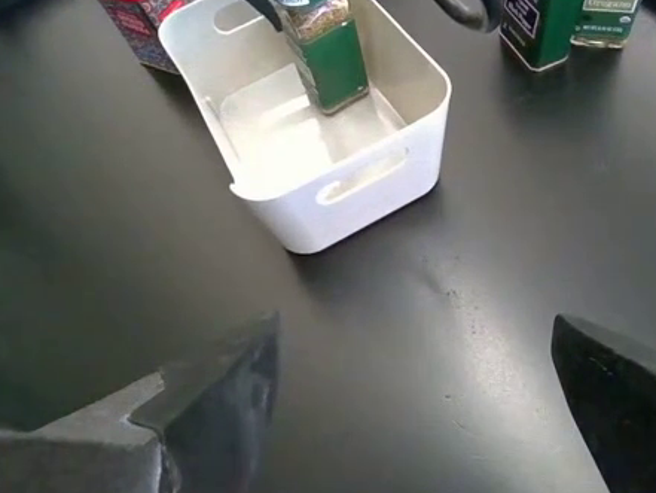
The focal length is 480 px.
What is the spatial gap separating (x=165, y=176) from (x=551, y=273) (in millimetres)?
300

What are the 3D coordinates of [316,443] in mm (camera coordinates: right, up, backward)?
(-6, -111, -273)

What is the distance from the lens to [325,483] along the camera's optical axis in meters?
0.262

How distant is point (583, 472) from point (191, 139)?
36.7cm

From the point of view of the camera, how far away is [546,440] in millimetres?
243

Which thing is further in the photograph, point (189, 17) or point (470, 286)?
point (189, 17)

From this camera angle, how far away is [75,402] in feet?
1.058

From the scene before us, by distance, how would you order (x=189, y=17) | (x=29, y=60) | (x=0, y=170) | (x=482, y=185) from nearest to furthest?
(x=482, y=185) < (x=189, y=17) < (x=0, y=170) < (x=29, y=60)

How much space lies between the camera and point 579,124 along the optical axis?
0.331m

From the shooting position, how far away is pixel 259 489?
269 millimetres

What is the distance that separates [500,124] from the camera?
1.138ft

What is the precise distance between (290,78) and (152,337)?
9.36 inches

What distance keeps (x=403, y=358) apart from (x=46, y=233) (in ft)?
0.988

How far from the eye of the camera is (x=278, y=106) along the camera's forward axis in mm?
403

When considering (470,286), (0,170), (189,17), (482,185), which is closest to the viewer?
(470,286)

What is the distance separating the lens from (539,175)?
319 millimetres

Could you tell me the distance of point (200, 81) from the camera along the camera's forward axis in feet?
1.283

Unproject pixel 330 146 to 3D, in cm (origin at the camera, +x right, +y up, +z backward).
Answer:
(0.3, 7.6, -37.0)

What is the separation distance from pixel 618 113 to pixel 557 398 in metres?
0.212

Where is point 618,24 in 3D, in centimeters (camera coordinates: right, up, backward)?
(21.7, 16.6, -33.8)

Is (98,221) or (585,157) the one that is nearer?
(585,157)

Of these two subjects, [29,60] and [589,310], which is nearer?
[589,310]

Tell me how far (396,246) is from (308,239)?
62 millimetres
